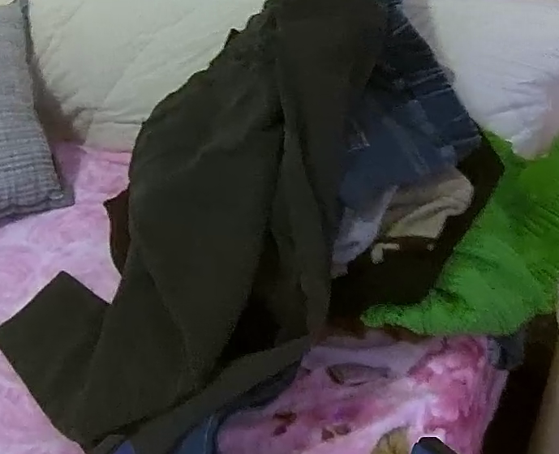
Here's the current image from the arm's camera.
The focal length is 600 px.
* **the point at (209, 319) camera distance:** 49.9 centimetres.
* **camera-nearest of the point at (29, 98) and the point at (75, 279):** The point at (75, 279).
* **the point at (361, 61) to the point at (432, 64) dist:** 8.7 centimetres.
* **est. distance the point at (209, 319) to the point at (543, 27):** 50.3 centimetres.
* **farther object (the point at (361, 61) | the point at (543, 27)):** The point at (543, 27).
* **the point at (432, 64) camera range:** 58.3 centimetres.
